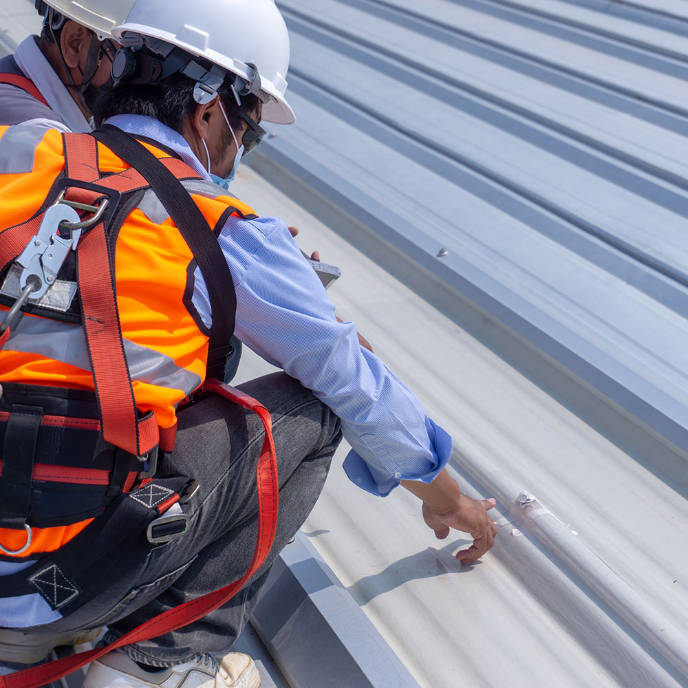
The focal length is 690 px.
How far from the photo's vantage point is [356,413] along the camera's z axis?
1265 millimetres

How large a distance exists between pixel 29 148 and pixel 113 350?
0.33 metres

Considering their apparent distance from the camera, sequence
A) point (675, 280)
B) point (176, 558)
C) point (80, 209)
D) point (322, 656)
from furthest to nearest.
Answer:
1. point (675, 280)
2. point (322, 656)
3. point (176, 558)
4. point (80, 209)

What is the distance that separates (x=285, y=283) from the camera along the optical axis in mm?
1102

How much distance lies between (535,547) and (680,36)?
3.02 metres

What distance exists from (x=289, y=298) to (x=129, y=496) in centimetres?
39

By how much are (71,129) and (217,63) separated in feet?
2.70

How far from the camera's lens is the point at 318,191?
9.30 feet

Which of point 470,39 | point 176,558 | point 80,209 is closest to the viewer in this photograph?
point 80,209

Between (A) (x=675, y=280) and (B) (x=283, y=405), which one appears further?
(A) (x=675, y=280)

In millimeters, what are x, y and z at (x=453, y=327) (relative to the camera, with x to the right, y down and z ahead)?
(365, -54, 2281)

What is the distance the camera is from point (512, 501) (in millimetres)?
1625

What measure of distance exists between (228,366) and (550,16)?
3.17 metres

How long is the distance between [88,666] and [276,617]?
0.38m

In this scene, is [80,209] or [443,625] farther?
[443,625]

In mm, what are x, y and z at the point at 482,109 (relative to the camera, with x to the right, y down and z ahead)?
(641, -1082, 3168)

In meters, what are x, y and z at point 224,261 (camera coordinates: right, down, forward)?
(-0.18, -0.13, 1.04)

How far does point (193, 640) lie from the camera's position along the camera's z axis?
125cm

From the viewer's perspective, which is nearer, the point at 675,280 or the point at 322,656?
the point at 322,656

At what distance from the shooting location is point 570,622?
1.47m

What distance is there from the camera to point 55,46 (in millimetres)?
1905

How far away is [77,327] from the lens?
3.09 ft

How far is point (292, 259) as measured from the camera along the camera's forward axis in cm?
113
